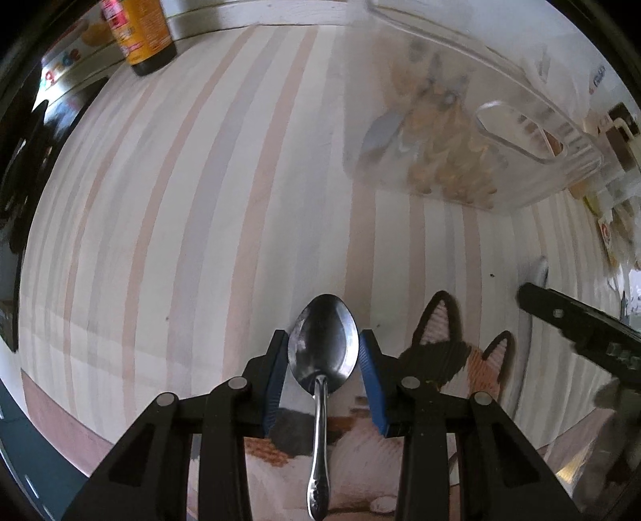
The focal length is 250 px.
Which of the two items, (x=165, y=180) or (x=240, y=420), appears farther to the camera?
(x=165, y=180)

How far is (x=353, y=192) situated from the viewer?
6.43 inches

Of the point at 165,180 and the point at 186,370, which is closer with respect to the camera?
the point at 186,370

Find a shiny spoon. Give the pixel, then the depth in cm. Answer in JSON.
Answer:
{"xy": [323, 353], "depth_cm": 12.3}

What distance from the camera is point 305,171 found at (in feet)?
0.535

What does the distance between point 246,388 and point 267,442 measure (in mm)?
92

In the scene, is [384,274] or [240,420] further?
[384,274]

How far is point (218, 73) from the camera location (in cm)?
17.7

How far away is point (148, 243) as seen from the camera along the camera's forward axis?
0.472ft

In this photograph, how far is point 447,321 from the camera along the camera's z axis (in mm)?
154

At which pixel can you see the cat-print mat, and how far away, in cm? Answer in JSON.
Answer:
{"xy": [445, 353], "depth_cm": 15.0}

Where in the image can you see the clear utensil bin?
[541,132]

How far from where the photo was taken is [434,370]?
14.7cm

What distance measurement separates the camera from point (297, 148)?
16.6 cm

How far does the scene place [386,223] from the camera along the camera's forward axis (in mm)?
162

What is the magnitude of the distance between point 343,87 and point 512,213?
0.200 meters

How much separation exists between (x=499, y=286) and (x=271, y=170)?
20.0 cm

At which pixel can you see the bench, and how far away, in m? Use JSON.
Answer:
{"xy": [180, 200], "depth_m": 0.151}

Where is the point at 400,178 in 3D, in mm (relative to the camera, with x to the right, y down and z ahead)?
(58, -69, 166)

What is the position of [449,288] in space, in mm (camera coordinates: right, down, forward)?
(91, 12, 158)

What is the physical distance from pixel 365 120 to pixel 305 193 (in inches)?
3.57
